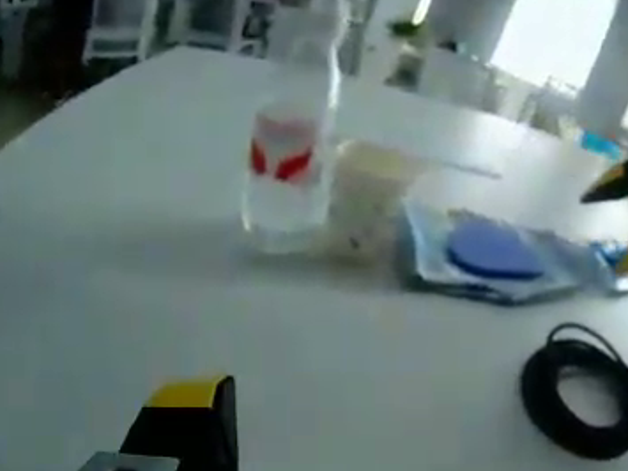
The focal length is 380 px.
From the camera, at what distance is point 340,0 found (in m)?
2.25

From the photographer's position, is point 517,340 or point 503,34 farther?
point 503,34

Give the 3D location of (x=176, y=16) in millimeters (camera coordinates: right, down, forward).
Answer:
(-1510, -1988, 3036)

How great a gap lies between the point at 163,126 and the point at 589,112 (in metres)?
3.16

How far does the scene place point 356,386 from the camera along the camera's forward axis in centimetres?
20.5

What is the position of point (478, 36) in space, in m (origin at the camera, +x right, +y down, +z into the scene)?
(1.951, -2.592, 4.002)

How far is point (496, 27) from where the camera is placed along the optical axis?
12.117 feet

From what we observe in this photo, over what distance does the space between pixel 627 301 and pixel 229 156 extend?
493 mm

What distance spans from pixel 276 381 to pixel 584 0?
4.01 metres

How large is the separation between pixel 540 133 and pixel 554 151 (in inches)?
8.95

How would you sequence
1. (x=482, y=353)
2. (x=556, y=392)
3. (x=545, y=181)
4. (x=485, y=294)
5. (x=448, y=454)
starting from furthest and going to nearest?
1. (x=545, y=181)
2. (x=485, y=294)
3. (x=482, y=353)
4. (x=556, y=392)
5. (x=448, y=454)

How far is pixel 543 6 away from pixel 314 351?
436.1cm

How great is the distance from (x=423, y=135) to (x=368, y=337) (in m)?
0.53

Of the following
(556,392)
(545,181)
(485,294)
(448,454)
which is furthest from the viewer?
(545,181)

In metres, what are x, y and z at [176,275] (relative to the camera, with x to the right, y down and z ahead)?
(-0.100, 0.028, 0.255)

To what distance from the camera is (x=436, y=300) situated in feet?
0.92

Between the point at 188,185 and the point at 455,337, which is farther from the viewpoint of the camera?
the point at 188,185

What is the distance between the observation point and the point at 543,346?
242mm

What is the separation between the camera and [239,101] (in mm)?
607

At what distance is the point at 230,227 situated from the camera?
31.5 centimetres

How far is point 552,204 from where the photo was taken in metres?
0.52

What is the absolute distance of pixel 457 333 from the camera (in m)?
0.25

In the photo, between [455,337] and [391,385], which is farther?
[455,337]
